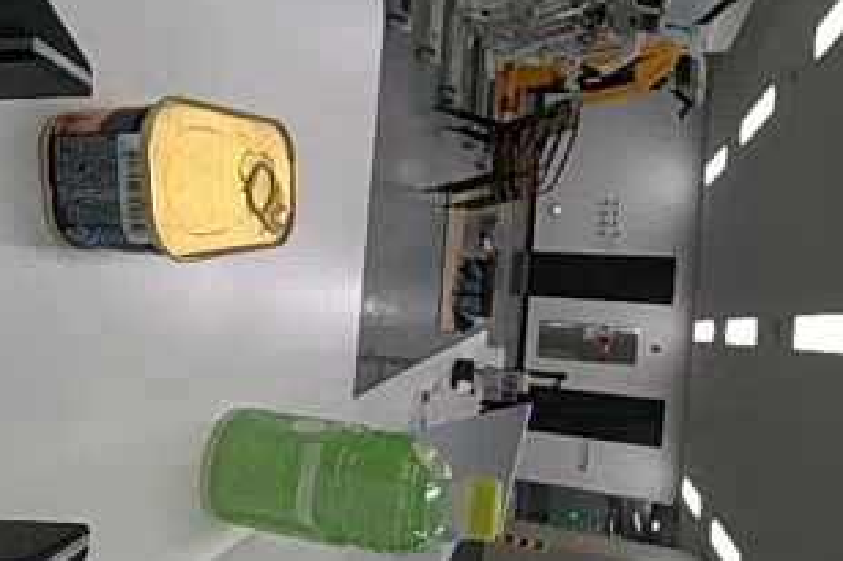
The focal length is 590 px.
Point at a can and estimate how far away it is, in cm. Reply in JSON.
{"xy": [168, 173], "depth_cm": 20.2}
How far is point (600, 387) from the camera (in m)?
7.677
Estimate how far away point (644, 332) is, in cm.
747.1
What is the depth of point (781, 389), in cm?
474.5
